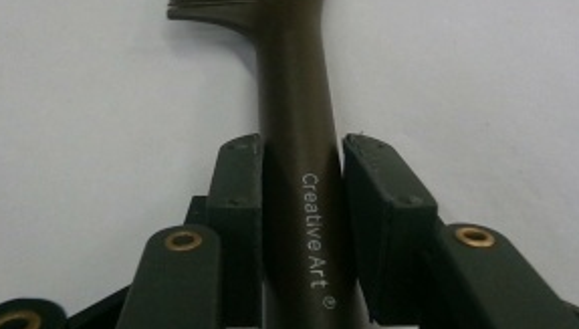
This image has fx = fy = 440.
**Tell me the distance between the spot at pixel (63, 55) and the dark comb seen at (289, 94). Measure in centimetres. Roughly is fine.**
7cm.

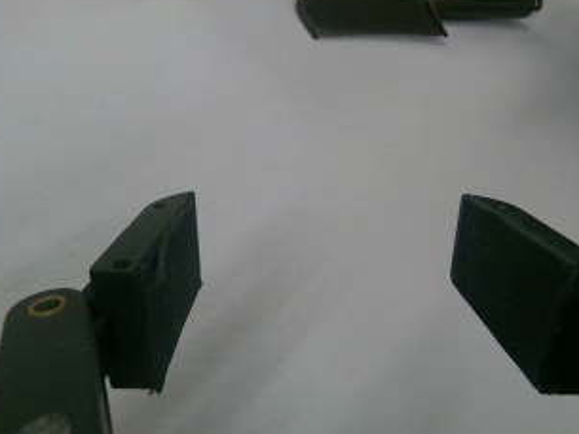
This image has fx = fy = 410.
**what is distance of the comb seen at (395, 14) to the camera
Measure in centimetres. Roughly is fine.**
29cm.

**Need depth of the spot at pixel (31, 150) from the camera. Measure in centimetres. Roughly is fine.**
16cm.

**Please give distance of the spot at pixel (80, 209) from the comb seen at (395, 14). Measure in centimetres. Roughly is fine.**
25cm.

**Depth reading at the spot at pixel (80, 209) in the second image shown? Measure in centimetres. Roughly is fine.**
15cm.

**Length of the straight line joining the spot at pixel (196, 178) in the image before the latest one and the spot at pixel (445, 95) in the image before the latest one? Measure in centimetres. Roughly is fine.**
7cm.

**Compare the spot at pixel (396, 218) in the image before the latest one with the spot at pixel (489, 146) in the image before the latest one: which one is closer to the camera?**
The spot at pixel (396, 218) in the image before the latest one.

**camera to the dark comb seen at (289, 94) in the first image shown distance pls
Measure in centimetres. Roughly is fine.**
10cm.

